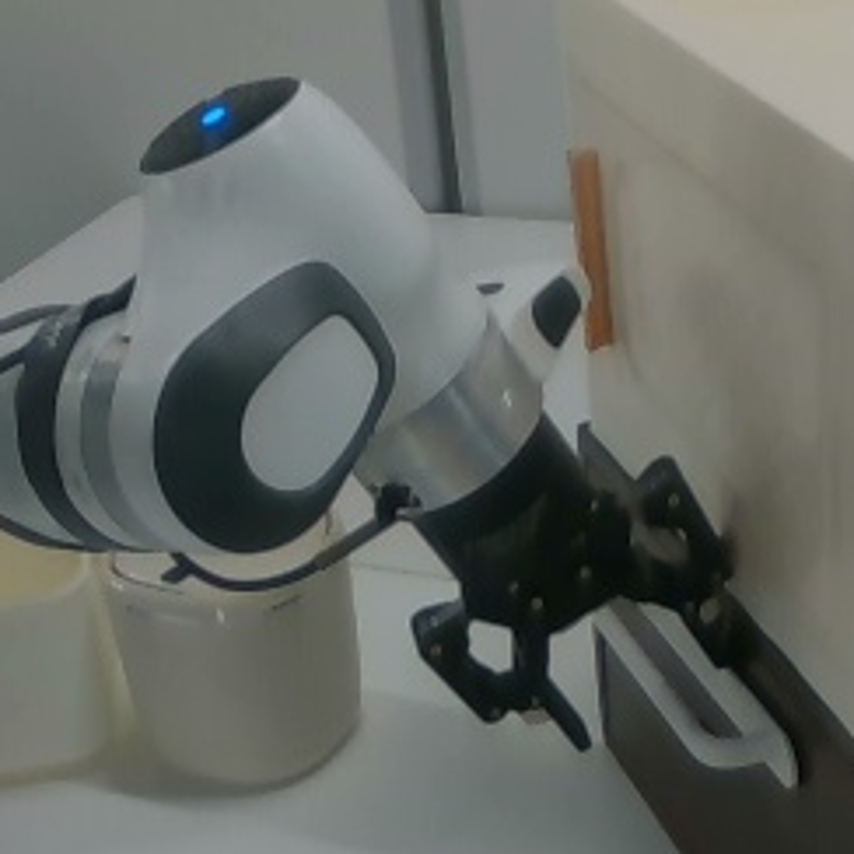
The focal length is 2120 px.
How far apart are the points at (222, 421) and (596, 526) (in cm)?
22.6
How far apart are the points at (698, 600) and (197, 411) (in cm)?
29.3
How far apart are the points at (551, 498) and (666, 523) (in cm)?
6.7
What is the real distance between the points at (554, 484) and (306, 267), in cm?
16.1
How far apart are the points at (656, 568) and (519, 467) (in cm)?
10.7
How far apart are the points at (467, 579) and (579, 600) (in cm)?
6.0
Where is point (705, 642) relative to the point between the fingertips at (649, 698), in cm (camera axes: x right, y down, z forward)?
2.2, -2.6, -2.8
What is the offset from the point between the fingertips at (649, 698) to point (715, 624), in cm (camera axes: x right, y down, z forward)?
2.7, -3.4, -2.8
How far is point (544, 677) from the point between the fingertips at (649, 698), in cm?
6.2
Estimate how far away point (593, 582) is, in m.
0.930
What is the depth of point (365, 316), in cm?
79.8
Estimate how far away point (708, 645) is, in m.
0.972
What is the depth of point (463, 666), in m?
0.956
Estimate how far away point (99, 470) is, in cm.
78.6
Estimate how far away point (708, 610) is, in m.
0.965
